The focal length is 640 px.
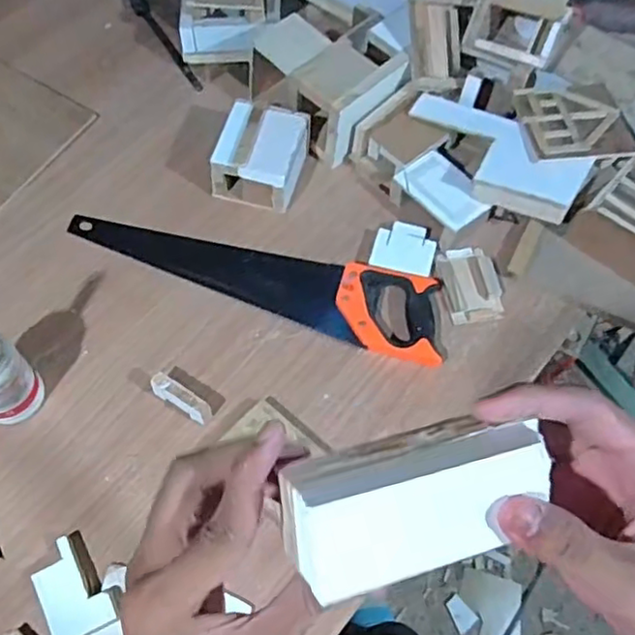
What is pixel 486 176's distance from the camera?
2.872ft

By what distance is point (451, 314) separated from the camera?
2.818 ft

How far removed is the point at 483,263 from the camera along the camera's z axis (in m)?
0.90

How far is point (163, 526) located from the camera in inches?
9.58

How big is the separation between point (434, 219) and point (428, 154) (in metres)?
0.11

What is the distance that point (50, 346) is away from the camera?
80.1 cm

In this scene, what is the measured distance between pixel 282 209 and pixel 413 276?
205mm

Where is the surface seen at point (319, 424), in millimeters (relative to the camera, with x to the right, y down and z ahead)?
(2, 132, 773)

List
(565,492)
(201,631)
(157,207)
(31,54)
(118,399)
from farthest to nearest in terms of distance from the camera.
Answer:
(31,54)
(157,207)
(118,399)
(565,492)
(201,631)

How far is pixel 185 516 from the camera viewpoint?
244 millimetres

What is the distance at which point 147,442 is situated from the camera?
2.469 feet

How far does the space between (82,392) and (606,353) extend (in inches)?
52.09

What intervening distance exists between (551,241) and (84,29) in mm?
803

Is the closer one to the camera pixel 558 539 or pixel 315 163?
pixel 558 539

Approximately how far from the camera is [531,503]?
0.25 metres

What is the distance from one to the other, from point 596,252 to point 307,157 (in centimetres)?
42.1

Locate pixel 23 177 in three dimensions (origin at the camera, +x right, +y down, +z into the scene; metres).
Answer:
(-0.428, -0.199, 0.934)

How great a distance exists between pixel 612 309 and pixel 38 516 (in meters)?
0.77

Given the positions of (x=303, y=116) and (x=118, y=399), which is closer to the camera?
(x=118, y=399)

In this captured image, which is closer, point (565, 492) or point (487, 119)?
point (565, 492)

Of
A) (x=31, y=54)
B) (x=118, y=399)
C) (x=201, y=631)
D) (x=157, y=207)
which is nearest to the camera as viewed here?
(x=201, y=631)

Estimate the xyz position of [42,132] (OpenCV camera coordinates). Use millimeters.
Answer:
(-413, -272, 970)

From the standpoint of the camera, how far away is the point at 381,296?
33.87 inches
